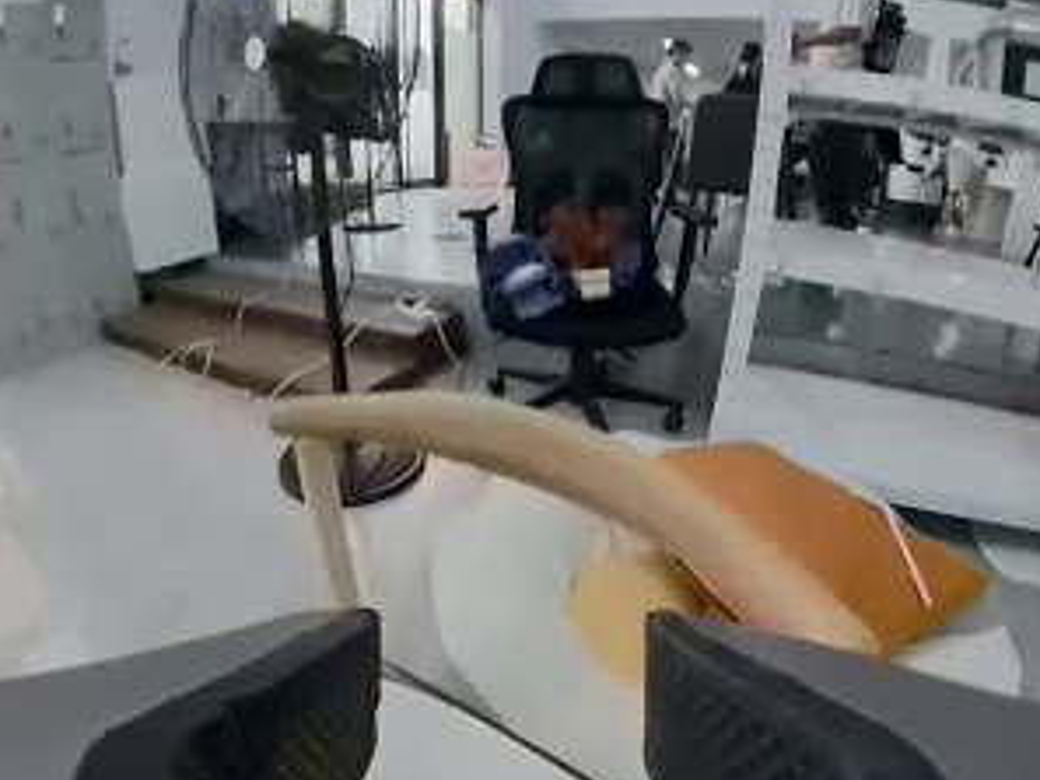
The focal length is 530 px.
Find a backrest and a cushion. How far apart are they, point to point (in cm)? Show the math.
Backrest: at (593, 152), depth ≈ 169.8 cm
Cushion: at (821, 522), depth ≈ 73.2 cm
Difference across the image ≈ 93.3 cm
Depth difference = 169.8 - 73.2 = 96.6 cm
Straight-line distance = √(difference across the image² + depth difference²) = √(93.3² + 96.6²) = 134.3 cm
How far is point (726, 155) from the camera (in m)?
2.328
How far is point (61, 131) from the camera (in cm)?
220.2
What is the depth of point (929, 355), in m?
1.574
